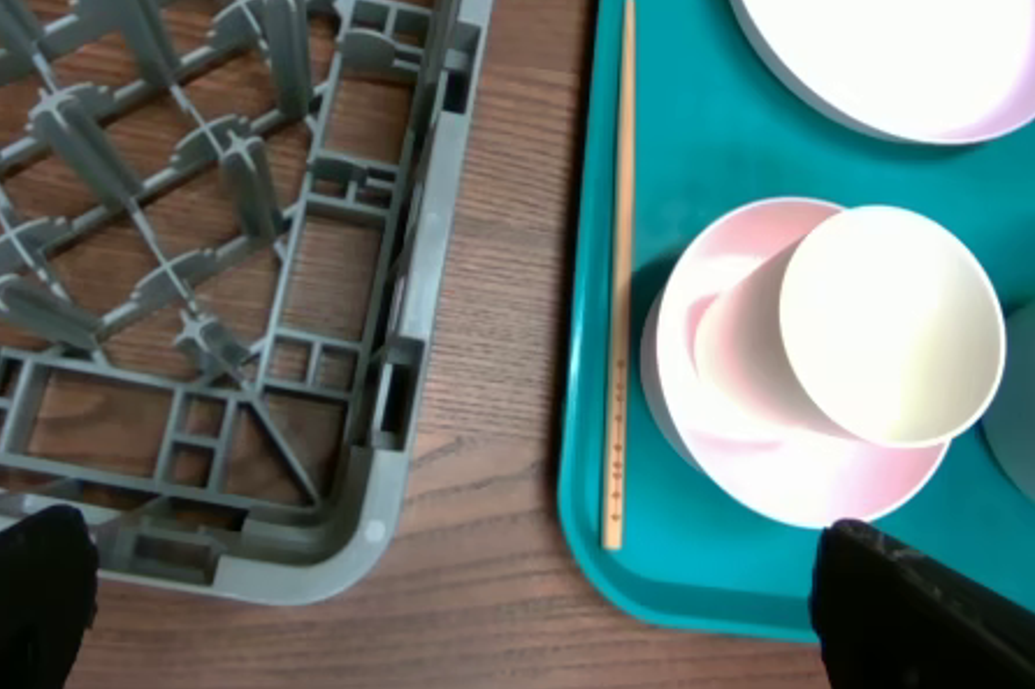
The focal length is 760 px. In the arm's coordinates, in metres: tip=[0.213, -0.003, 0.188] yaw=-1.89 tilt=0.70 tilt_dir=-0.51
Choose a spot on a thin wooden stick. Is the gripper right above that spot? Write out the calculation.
Thin wooden stick: at (627, 47)
Going straight down, the gripper lands at: (389, 504)
Offset right in the picture ≈ 0.107 m
Offset up in the picture ≈ 0.190 m
Picture right, in the arm's axes = (cos(yaw), sin(yaw)) = (cos(-1.89), sin(-1.89)) = (-0.314, -0.949)
Picture up, in the arm's axes = (-sin(yaw), cos(yaw)) = (0.949, -0.314)
Move = offset right × picture right + offset up × picture up = 0.107 × (-0.314, -0.949) + 0.190 × (0.949, -0.314) = (0.147, -0.161) m
New position = tip + move = (0.213, -0.003) + (0.147, -0.161) = (0.360, -0.164) m
Distance to move = √(0.147² + (-0.161)²) = 0.218 m
Lined up (within 0.02 m)? 0.218 ≥ 0.02, so no
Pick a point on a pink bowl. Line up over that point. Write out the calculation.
Pink bowl: at (813, 479)
Going straight down, the gripper lands at: (389, 504)
Offset right in the picture ≈ 0.163 m
Offset up in the picture ≈ 0.005 m
Picture right, in the arm's axes = (cos(yaw), sin(yaw)) = (cos(-1.89), sin(-1.89)) = (-0.314, -0.949)
Picture up, in the arm's axes = (-sin(yaw), cos(yaw)) = (0.949, -0.314)
Move = offset right × picture right + offset up × picture up = 0.163 × (-0.314, -0.949) + 0.005 × (0.949, -0.314) = (-0.046, -0.156) m
New position = tip + move = (0.213, -0.003) + (-0.046, -0.156) = (0.167, -0.159) m
Distance to move = √((-0.046)² + (-0.156)²) = 0.163 m
Lined up to begin with (within 0.02 m)? 0.163 ≥ 0.02, so no
